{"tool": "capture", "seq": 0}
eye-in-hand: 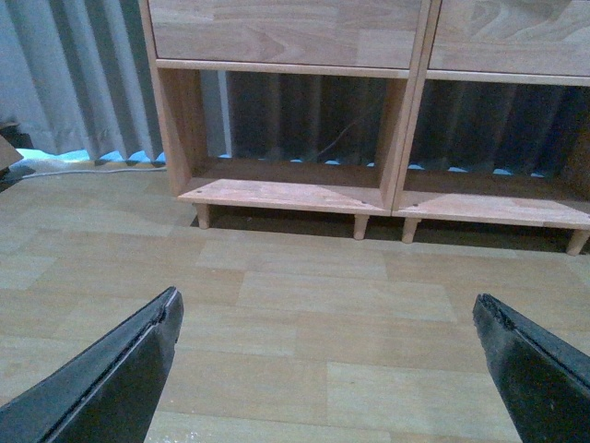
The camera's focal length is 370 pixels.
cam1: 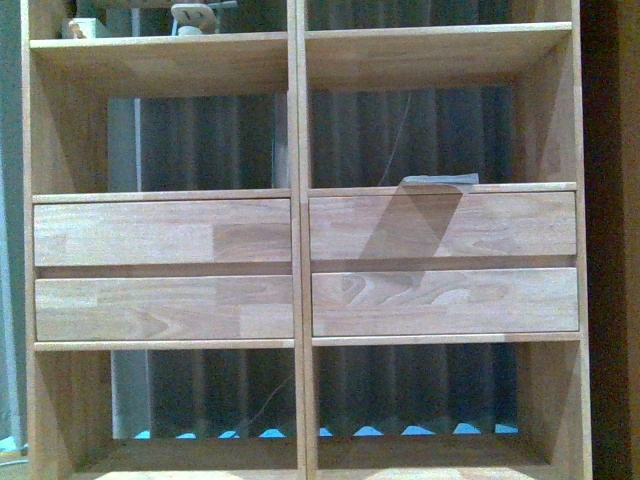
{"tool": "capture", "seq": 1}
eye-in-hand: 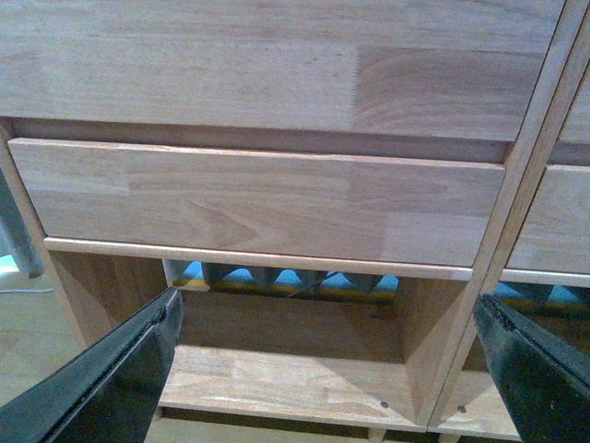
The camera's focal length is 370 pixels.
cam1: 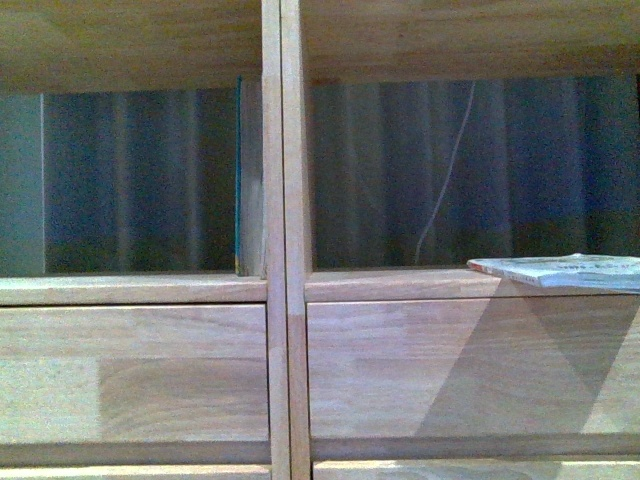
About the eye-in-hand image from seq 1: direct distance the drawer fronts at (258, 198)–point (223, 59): 14.9 cm
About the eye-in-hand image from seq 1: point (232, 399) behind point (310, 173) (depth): 28.0 cm
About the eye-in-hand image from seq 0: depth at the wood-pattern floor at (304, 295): 87.2 cm
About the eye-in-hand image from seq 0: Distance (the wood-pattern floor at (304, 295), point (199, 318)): 24.4 cm
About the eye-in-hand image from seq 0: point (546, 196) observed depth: 108.4 cm
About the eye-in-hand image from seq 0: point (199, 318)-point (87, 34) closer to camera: Point (199, 318)
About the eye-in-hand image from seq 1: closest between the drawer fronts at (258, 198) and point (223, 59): Point (223, 59)
